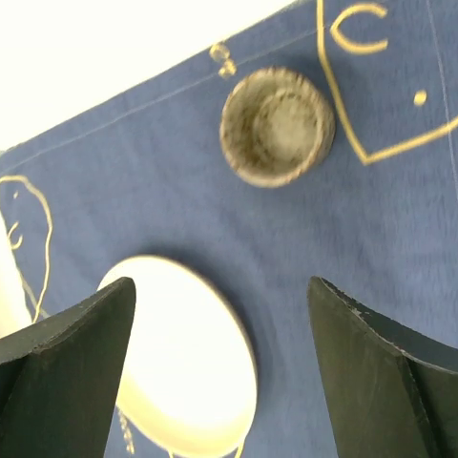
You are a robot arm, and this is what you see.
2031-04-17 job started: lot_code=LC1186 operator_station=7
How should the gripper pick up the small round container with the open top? Close the jaws gently on opposite sides of its wall, keeping it upright in case there is something inside.
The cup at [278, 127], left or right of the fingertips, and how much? 39 mm to the right to line up with the cup at [278, 127].
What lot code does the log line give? LC1186
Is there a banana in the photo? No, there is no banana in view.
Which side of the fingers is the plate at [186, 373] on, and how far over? Looks like 39 mm to the left.
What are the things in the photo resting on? A dark blue cloth with yellowish markings
